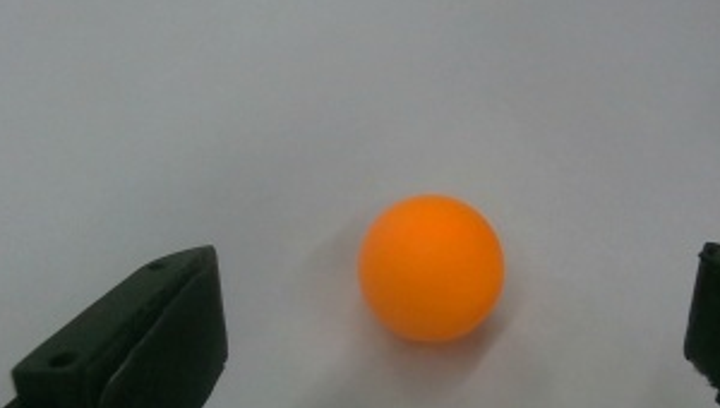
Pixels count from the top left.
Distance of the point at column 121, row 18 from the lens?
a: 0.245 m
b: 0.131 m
a: 0.245 m
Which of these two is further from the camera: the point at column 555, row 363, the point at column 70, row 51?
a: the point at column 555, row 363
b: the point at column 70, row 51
b: the point at column 70, row 51
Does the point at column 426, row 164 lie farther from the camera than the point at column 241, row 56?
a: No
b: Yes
a: No
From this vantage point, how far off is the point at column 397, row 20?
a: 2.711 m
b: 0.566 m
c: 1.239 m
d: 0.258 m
d: 0.258 m
